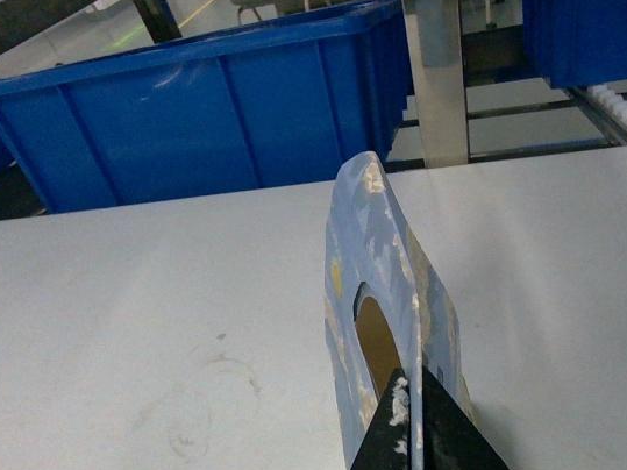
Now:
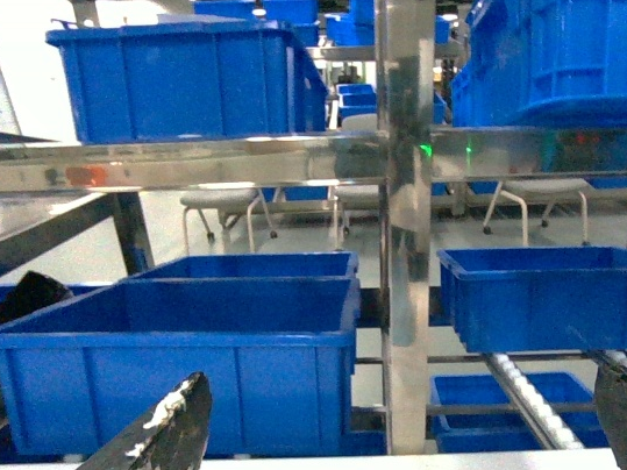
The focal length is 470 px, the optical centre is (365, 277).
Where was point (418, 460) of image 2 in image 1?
[460, 170]
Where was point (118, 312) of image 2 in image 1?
hidden
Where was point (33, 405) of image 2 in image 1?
[42, 165]
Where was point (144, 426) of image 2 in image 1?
on the gripper
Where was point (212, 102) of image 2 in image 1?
out of view
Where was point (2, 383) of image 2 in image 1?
[6, 143]
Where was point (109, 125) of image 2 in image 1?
out of view
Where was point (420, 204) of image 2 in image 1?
out of view
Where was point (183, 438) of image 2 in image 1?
on the gripper
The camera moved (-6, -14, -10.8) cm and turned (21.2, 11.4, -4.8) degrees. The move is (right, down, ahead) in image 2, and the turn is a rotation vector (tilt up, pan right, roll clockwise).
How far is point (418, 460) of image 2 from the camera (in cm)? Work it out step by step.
Same point in image 1: (460, 170)
Lens distortion: small
With the camera's turn undone = (460, 170) rotated by (-21.2, -11.4, 4.8) degrees = (365, 351)
Disparity in y = 351 - 460 = -109 px
Pixels from centre = 351 - 277 = 74 px
Depth = (focal length * move down - pixels from centre * move ahead) / disparity = (470 * (-14) - 74 * (-10.8)) / (-109) = (-6580 - (-799.2)) / (-109) = -5780.8 / (-109) = 53.0 cm
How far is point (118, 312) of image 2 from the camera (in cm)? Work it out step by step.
Same point in image 1: hidden, so can't triangulate
Estimated depth ≈ 88.1 cm
